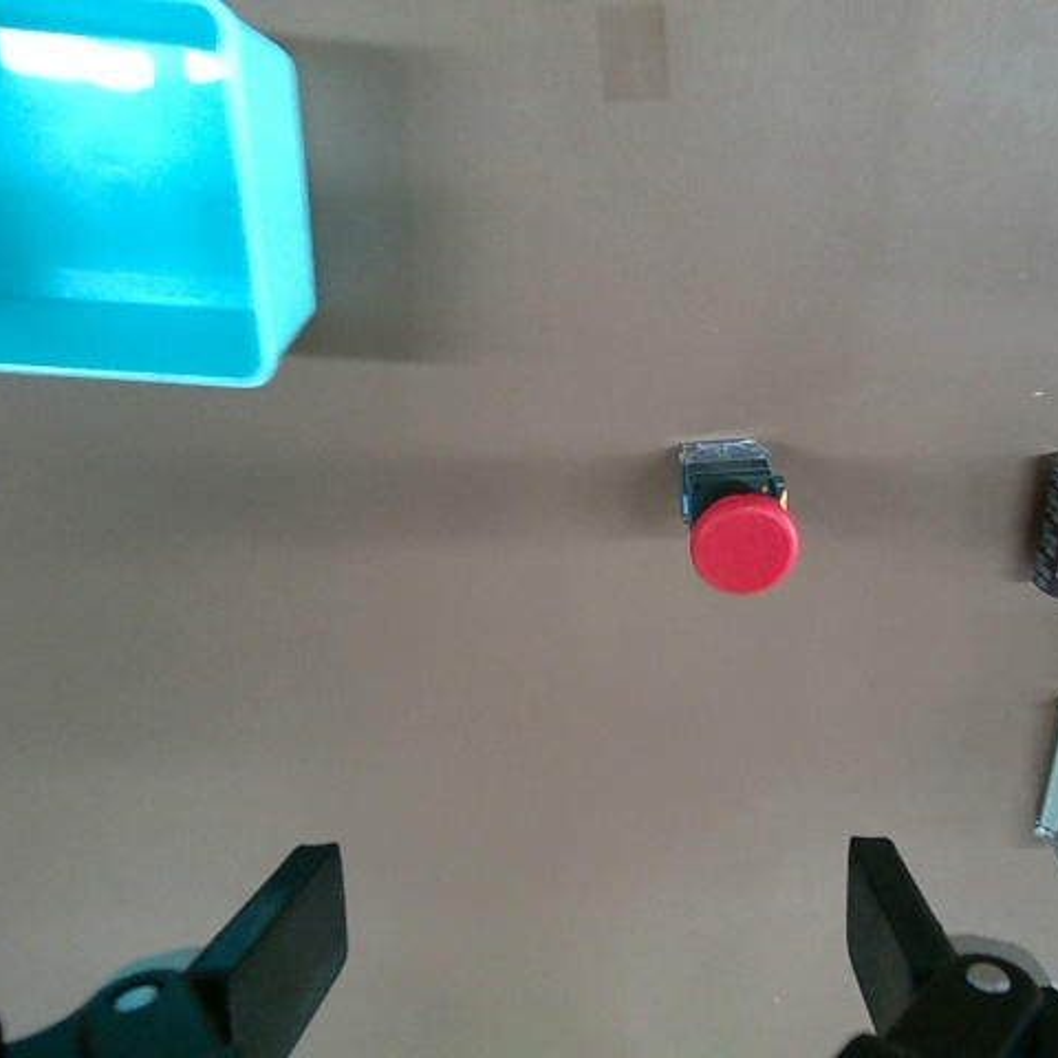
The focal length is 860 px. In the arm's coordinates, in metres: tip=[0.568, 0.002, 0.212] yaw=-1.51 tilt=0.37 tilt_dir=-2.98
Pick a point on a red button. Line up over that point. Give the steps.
Red button: at (739, 536)
Going straight down, the gripper lands at: (606, 456)
Gap right in the image ≈ 0.046 m
Gap up in the image ≈ -0.005 m
Image right, in the arm's axes = (cos(yaw), sin(yaw)) = (cos(-1.51), sin(-1.51)) = (0.061, -0.998)
Image up, in the arm's axes = (-sin(yaw), cos(yaw)) = (0.998, 0.061)
Move = gap right × image right + gap up × image up = 0.046 × (0.061, -0.998) + (-0.005) × (0.998, 0.061) = (-0.002, -0.046) m
New position = tip + move = (0.568, 0.002) + (-0.002, -0.046) = (0.566, -0.044) m
Length of the move = √((-0.002)² + (-0.046)²) = 0.046 m
Lined up to begin with (within 0.02 m)? 0.046 ≥ 0.02, so no
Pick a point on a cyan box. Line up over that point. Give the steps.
Cyan box: at (120, 210)
Going straight down, the gripper lands at: (606, 456)
Gap right in the image ≈ -0.175 m
Gap up in the image ≈ 0.103 m
Image right, in the arm's axes = (cos(yaw), sin(yaw)) = (cos(-1.51), sin(-1.51)) = (0.061, -0.998)
Image up, in the arm's axes = (-sin(yaw), cos(yaw)) = (0.998, 0.061)
Move = gap right × image right + gap up × image up = -0.175 × (0.061, -0.998) + 0.103 × (0.998, 0.061) = (0.092, 0.181) m
New position = tip + move = (0.568, 0.002) + (0.092, 0.181) = (0.660, 0.183) m
Length of the move = √(0.092² + 0.181²) = 0.203 m
Lined up to begin with (within 0.02 m)? 0.203 ≥ 0.02, so no
